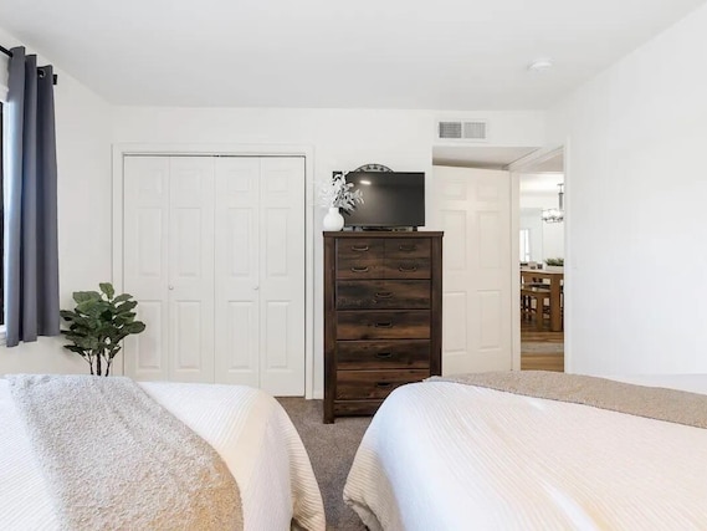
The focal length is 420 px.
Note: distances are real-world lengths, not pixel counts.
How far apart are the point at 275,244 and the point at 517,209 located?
2.29 metres

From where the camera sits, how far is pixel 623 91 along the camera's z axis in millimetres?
2567

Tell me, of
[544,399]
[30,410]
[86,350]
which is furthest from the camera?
[86,350]

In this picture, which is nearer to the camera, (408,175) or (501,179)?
(408,175)

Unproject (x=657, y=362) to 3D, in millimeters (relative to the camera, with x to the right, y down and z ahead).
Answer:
(1660, 530, 2352)

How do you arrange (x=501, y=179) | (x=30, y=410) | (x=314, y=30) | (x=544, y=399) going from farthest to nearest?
(x=501, y=179) → (x=314, y=30) → (x=544, y=399) → (x=30, y=410)

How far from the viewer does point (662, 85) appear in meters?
2.28

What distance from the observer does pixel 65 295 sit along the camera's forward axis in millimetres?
2688

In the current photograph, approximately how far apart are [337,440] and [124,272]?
6.99 ft

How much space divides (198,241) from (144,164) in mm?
744

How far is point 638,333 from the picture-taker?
8.16 ft

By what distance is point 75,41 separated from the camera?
2239 millimetres

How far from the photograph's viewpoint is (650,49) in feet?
7.69

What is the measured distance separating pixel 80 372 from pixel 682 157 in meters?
3.88

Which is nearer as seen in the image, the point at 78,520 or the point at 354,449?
the point at 78,520

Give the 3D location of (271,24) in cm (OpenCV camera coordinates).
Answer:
(-41, -121, 210)

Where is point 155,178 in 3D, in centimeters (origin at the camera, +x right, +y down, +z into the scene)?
(-158, -70, 330)

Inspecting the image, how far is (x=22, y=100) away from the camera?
2.15m

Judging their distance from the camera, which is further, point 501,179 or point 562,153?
point 501,179

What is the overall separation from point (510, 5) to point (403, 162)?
1514 mm

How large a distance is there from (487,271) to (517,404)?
107 inches

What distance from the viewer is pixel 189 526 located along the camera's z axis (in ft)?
2.33

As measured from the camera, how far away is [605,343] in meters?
2.77
